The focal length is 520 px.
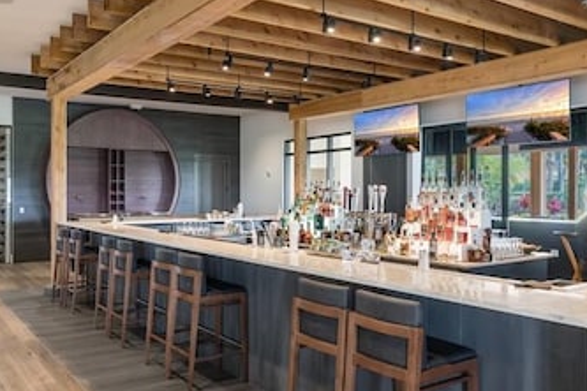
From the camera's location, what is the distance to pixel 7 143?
28.9 feet

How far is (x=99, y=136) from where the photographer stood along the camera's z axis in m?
9.62

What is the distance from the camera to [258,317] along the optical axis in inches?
145

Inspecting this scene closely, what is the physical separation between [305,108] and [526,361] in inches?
325

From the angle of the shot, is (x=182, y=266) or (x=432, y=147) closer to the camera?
(x=182, y=266)

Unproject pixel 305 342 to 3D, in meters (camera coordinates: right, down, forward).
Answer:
(0.04, 0.73, 2.62)

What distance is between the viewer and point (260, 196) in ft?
39.6

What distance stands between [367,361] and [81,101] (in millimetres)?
8776

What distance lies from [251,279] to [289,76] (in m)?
4.97

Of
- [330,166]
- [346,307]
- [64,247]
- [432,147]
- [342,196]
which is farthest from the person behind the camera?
[330,166]

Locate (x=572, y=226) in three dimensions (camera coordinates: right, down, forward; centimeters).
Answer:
(353, 41, 762)

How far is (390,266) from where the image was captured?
309 centimetres

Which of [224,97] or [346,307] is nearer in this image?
[346,307]

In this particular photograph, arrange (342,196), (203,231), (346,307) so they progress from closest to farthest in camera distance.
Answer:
(346,307) → (342,196) → (203,231)

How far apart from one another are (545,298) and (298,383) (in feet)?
5.30

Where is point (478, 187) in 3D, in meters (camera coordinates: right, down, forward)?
(1.26, -0.05, 4.02)

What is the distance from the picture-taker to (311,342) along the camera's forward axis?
2.59 metres

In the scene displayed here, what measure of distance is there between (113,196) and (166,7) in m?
6.62

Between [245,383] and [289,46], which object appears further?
[289,46]

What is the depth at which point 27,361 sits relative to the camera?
3.81m

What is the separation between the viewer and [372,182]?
10.0m

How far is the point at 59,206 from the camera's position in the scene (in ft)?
22.9

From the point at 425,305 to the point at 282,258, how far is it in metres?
0.88
